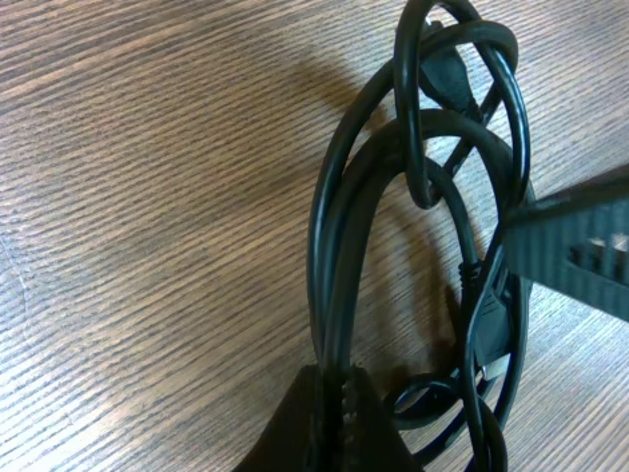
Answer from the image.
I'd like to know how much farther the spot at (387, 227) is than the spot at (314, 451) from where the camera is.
Close to 10.2 centimeters.

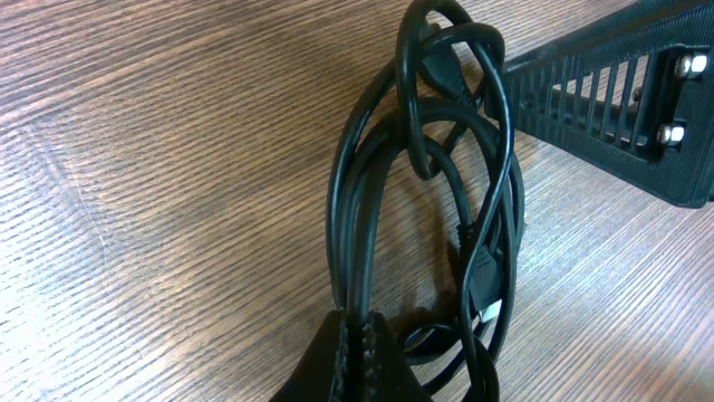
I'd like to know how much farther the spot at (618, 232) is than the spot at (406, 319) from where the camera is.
Close to 7.2 centimeters.

